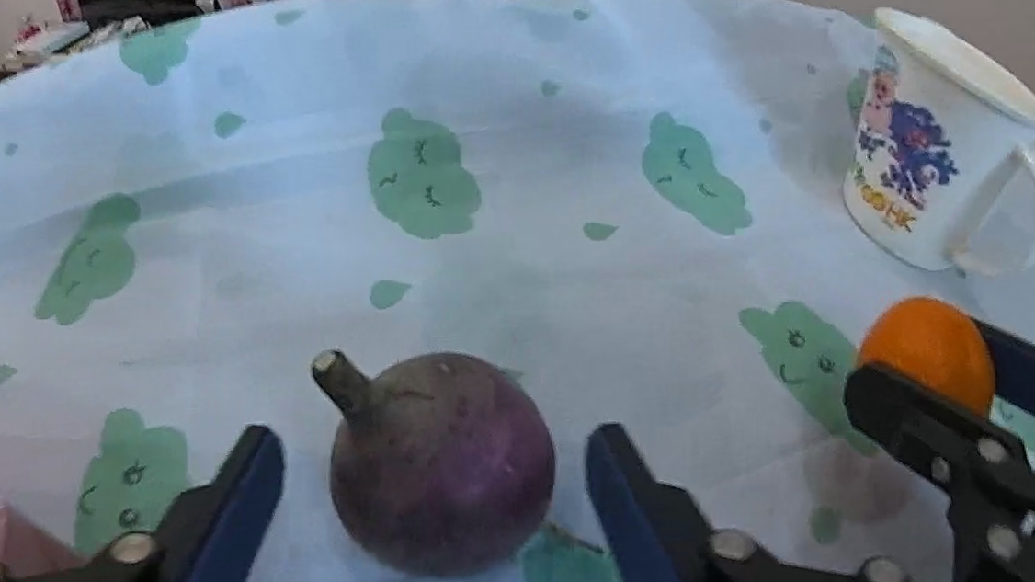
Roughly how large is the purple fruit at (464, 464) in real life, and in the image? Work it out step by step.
True size ≈ 4.5 cm
Edge pixels: (331, 462), (554, 466)
Apparent size = √((554 - 331)² + (466 - 462)²) = 223 px
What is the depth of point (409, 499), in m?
0.098
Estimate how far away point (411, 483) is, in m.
0.098
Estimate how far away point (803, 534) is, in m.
0.118
